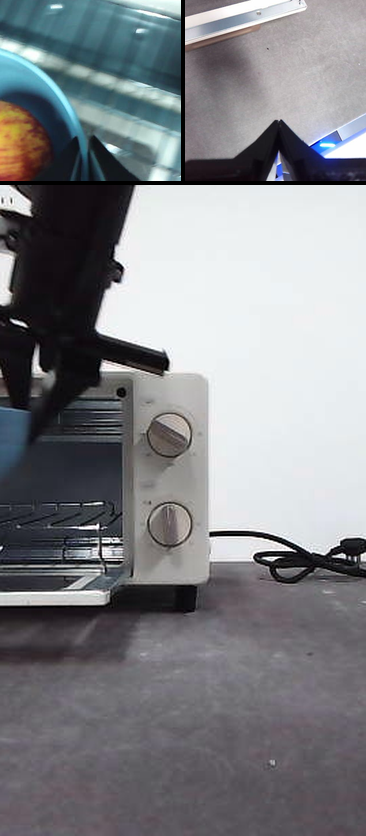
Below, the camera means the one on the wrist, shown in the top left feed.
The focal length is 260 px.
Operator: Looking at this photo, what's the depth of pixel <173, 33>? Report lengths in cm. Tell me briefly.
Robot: Roughly 26.5cm.
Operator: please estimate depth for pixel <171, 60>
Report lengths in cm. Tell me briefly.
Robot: Somewhere near 25.8cm.
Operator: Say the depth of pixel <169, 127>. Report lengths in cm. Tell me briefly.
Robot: The depth is 23.3cm.
